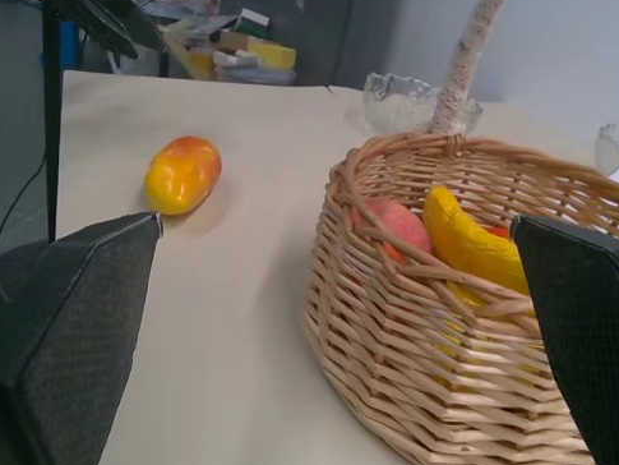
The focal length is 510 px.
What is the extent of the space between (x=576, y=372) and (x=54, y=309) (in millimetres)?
76

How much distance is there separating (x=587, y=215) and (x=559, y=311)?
28.9cm

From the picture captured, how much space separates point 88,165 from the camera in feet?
1.453

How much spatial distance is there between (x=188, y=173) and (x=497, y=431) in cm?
27.0

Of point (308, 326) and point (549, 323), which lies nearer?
point (549, 323)

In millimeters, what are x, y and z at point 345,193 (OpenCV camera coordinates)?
(18, -20, 253)

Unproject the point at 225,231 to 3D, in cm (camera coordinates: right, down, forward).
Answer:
(-6.8, -0.1, 40.7)

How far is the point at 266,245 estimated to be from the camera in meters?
0.397

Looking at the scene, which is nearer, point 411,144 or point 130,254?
point 130,254

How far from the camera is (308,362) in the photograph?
28.8 cm

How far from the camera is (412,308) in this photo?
21.3 centimetres

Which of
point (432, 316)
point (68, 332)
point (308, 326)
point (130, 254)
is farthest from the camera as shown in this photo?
point (308, 326)

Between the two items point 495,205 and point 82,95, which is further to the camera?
point 82,95

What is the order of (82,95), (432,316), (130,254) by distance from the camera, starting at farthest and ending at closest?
1. (82,95)
2. (432,316)
3. (130,254)

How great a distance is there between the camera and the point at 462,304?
7.83 inches

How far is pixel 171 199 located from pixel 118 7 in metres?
0.177

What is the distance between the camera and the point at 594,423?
0.076 metres

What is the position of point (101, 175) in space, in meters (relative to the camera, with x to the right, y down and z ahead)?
(-0.182, -0.050, 0.435)

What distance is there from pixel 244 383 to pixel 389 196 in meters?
0.163

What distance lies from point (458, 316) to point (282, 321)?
138 millimetres

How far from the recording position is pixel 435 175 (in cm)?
35.8

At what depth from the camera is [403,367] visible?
8.95 inches

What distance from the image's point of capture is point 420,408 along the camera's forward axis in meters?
0.230
